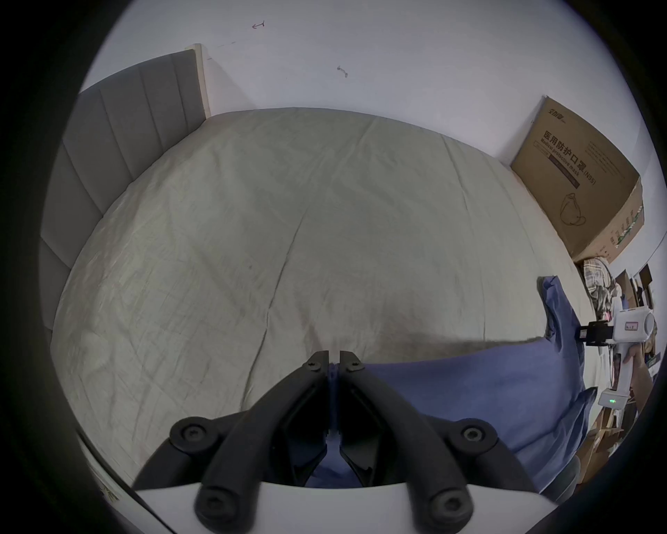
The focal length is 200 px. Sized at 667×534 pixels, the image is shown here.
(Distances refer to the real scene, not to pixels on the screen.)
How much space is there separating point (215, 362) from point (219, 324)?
4.0 centimetres

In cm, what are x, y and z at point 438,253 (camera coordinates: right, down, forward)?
(15.0, -2.1, 25.7)

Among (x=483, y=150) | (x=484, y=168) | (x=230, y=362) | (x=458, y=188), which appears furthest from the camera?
(x=483, y=150)

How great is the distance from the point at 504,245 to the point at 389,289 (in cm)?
29.2

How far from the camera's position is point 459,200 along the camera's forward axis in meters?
0.344

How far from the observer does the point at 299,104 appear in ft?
2.012

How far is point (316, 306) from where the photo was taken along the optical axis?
20.1 centimetres

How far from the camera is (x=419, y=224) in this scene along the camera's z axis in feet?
0.935

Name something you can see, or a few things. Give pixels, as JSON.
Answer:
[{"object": "grey headboard", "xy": [118, 152]}]

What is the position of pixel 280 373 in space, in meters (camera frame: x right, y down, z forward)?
(-0.049, 0.098, 0.161)

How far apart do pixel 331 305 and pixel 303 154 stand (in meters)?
0.326

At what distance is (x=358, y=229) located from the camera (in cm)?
26.3

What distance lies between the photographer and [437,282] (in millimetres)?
232

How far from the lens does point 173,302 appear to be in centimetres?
18.0

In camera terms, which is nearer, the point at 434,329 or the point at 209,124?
the point at 434,329

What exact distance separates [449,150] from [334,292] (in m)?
0.652

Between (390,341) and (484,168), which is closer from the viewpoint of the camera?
(390,341)

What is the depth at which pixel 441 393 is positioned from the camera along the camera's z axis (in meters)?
0.151
